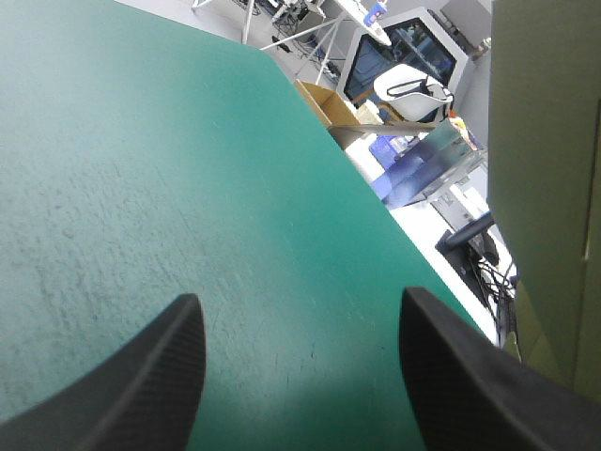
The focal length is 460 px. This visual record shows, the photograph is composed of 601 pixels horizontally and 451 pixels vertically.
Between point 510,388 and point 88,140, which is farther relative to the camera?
point 88,140

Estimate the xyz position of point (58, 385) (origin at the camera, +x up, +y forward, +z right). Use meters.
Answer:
(-0.110, 0.281, -0.143)

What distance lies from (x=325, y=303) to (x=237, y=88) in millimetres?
386

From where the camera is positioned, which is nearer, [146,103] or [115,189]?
[115,189]

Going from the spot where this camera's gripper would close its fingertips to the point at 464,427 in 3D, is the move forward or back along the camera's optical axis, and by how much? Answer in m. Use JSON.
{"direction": "back", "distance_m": 0.041}

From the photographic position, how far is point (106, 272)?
0.356m

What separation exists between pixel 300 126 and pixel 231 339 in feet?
1.642

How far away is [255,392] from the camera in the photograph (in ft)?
1.213

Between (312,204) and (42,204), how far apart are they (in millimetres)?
364

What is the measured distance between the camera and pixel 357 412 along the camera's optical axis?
1.436 ft

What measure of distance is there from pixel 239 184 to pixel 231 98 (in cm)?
19.9

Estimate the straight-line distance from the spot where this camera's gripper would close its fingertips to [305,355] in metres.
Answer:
0.334

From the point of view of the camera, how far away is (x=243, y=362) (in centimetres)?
38.2

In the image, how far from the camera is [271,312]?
0.443 meters

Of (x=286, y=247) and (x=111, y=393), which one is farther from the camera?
(x=286, y=247)

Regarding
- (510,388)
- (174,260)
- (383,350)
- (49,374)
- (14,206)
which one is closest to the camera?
(510,388)

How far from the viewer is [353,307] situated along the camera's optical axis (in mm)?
544

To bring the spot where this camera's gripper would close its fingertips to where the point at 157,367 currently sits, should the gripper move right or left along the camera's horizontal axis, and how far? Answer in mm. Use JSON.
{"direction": "left", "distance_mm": 27}

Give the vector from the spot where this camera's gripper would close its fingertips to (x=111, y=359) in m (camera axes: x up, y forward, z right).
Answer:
(0.004, -0.037, -0.035)

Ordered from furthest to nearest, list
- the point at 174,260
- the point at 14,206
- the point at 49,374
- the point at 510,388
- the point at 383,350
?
the point at 383,350
the point at 174,260
the point at 14,206
the point at 49,374
the point at 510,388

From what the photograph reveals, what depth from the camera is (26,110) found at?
0.405m

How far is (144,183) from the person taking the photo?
1.465 ft

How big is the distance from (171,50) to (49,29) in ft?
0.627

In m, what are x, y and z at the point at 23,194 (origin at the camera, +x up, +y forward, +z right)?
(0.006, 0.349, -0.203)

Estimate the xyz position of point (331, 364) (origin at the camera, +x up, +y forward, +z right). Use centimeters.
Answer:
(-15.8, 45.4, 3.3)

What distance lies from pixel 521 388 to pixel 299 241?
19.16 inches

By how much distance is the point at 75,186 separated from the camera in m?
0.388
